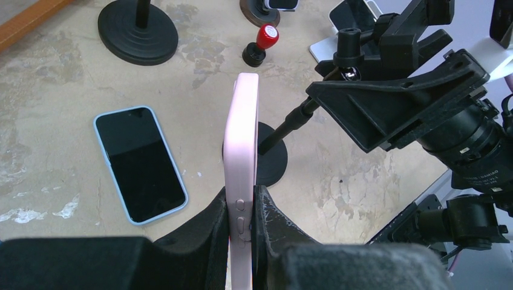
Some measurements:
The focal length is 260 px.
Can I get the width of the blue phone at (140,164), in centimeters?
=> 7.4 centimeters
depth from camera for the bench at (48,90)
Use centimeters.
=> 31.9 centimeters
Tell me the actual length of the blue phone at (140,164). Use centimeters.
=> 15.0 centimeters
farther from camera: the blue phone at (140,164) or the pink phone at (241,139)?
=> the blue phone
